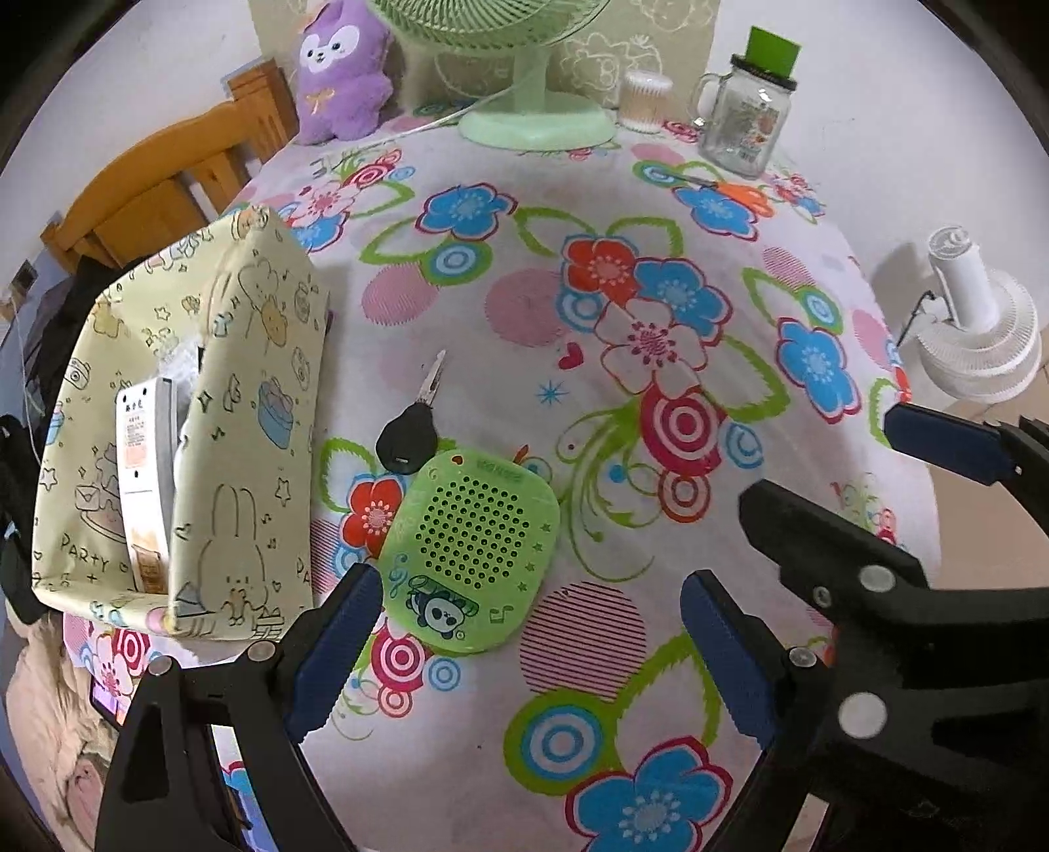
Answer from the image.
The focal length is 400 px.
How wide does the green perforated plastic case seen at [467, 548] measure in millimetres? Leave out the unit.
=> 72
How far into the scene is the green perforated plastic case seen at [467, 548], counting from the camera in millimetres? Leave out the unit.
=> 177
